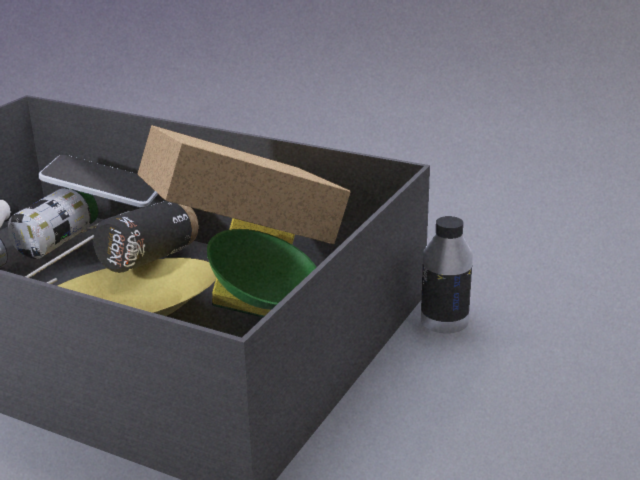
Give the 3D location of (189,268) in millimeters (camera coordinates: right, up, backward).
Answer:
(-158, -35, -1124)

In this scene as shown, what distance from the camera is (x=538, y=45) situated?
2.10 meters

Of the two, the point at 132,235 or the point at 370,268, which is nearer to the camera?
the point at 370,268

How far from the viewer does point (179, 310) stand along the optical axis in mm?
1093

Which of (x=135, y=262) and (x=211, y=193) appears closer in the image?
(x=211, y=193)

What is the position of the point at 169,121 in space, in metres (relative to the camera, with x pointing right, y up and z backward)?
(-0.193, 0.152, -1.186)

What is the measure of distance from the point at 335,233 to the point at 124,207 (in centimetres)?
45.2

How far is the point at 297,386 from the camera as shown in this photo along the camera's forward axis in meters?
0.84

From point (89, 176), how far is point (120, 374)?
430mm

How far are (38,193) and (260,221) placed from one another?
1.834ft

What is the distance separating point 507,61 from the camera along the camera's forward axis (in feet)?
6.53

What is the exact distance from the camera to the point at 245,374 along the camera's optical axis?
0.74m

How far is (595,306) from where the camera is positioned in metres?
1.09

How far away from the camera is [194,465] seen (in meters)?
0.82

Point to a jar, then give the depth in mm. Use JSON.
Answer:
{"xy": [51, 222], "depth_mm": 1133}

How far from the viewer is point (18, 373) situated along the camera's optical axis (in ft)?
2.91

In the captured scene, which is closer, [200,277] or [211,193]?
[211,193]

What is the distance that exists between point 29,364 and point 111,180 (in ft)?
1.19
